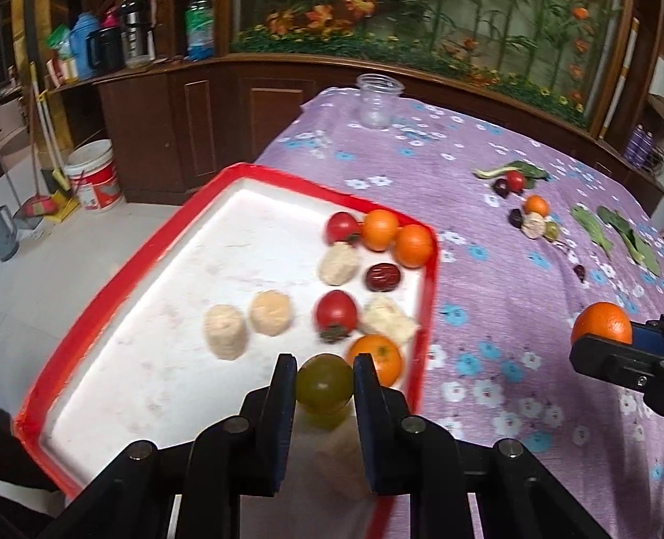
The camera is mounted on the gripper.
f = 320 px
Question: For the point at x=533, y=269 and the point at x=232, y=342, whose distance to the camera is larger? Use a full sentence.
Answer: Of the point at x=533, y=269 and the point at x=232, y=342, the one with the larger depth is the point at x=533, y=269.

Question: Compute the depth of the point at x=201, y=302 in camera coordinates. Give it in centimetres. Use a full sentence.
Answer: In this image, the depth of the point at x=201, y=302 is roughly 21.4 centimeters.

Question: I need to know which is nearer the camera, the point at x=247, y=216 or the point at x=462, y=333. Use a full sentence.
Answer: Between the point at x=247, y=216 and the point at x=462, y=333, the one closer to the camera is the point at x=462, y=333.

